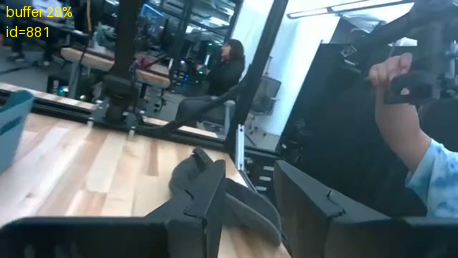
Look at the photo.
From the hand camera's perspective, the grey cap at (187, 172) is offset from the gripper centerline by 19 centimeters down.
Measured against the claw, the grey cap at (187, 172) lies left.
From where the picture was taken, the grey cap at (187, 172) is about 48 centimeters away.
